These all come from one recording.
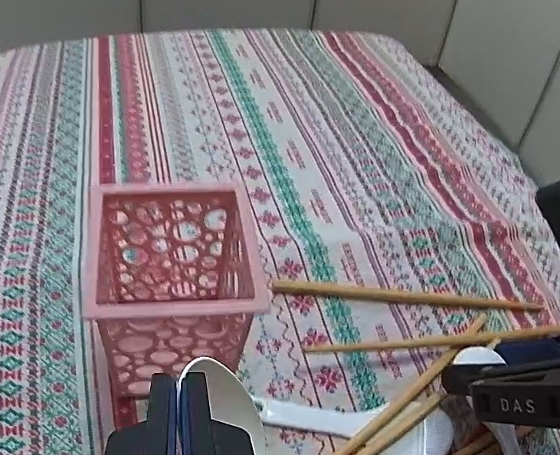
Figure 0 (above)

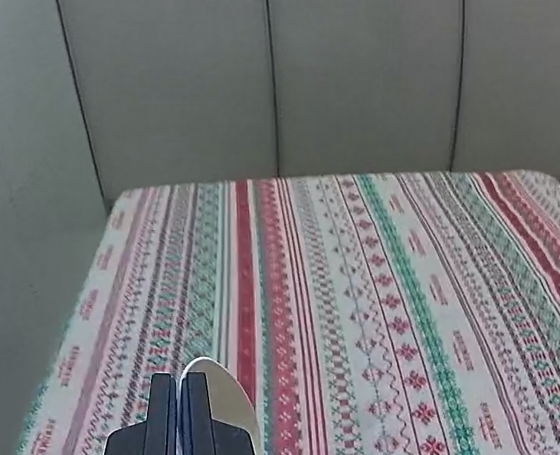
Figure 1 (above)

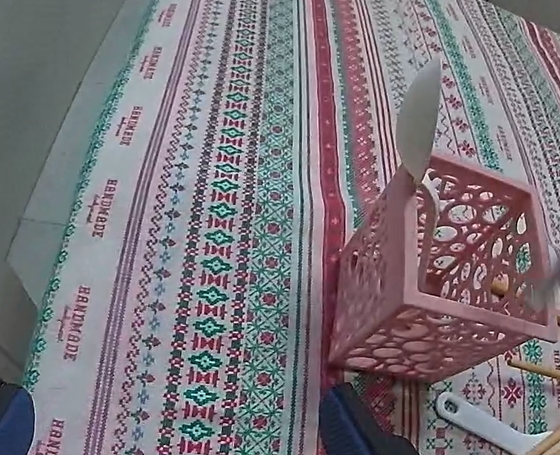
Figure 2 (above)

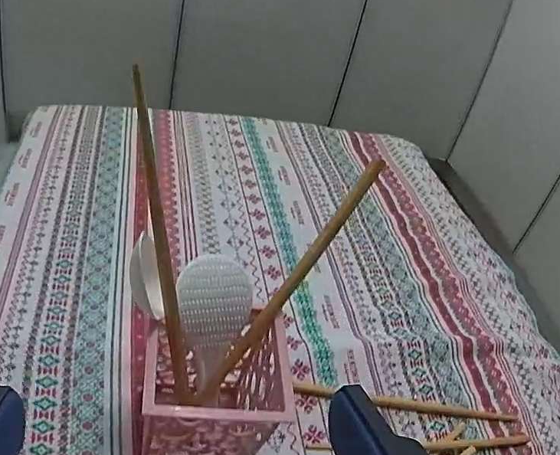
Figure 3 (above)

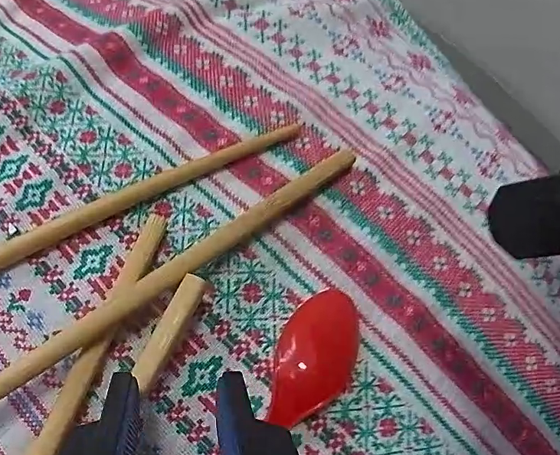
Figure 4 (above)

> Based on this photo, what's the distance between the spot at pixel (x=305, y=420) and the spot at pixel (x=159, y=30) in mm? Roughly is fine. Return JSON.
{"estimate_mm": 179}
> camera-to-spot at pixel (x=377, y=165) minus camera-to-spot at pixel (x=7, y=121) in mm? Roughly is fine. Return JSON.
{"estimate_mm": 32}
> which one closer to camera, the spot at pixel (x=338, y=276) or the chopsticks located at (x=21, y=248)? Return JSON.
{"estimate": "chopsticks located at (x=21, y=248)"}
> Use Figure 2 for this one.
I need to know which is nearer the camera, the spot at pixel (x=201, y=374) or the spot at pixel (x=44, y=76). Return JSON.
{"estimate": "spot at pixel (x=201, y=374)"}
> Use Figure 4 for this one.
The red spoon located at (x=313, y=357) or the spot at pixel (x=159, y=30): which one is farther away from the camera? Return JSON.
{"estimate": "spot at pixel (x=159, y=30)"}
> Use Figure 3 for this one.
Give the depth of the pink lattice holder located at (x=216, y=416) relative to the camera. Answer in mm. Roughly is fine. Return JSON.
{"estimate_mm": 214}
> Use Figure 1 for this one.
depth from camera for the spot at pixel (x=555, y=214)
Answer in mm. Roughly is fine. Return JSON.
{"estimate_mm": 512}
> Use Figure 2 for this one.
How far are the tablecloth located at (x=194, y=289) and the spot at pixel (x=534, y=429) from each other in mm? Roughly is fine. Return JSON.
{"estimate_mm": 238}
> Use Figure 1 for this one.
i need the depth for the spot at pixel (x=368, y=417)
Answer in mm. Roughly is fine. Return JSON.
{"estimate_mm": 303}
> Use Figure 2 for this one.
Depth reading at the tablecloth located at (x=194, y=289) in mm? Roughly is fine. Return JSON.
{"estimate_mm": 250}
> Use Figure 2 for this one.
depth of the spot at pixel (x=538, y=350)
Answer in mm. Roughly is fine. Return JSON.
{"estimate_mm": 285}
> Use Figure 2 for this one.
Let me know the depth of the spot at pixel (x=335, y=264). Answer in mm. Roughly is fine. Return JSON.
{"estimate_mm": 279}
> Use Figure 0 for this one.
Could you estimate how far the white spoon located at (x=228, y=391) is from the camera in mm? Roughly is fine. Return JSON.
{"estimate_mm": 142}
